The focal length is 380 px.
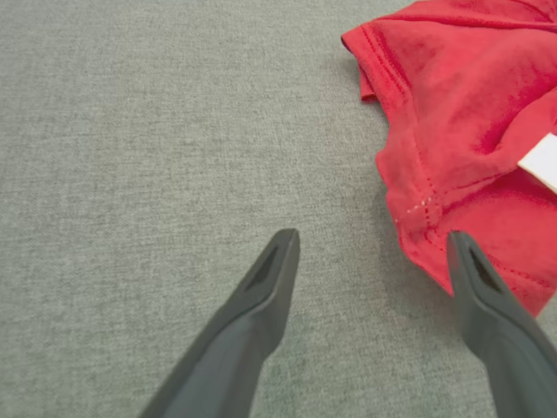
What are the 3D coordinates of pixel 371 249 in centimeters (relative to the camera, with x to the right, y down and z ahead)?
(3.7, 1.6, 14.7)

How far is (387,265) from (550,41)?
14.1 cm

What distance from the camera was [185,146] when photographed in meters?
0.176

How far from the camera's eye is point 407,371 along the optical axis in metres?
0.123

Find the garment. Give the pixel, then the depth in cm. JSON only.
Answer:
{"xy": [508, 111], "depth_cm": 14.8}

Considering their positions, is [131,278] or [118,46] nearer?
[131,278]

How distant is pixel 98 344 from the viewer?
0.128m

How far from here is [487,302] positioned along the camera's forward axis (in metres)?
0.070

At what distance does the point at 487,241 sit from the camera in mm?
119

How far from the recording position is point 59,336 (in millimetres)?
129

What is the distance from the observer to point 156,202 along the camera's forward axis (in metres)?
0.158

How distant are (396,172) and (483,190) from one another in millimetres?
34

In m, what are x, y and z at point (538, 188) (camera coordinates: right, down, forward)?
(0.098, -0.008, 0.125)

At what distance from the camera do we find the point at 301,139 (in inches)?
7.12

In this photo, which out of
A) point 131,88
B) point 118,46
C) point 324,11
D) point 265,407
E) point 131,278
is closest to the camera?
point 265,407

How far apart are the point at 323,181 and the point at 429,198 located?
5.7 centimetres

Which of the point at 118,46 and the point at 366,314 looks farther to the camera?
the point at 118,46

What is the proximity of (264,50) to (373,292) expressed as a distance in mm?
160
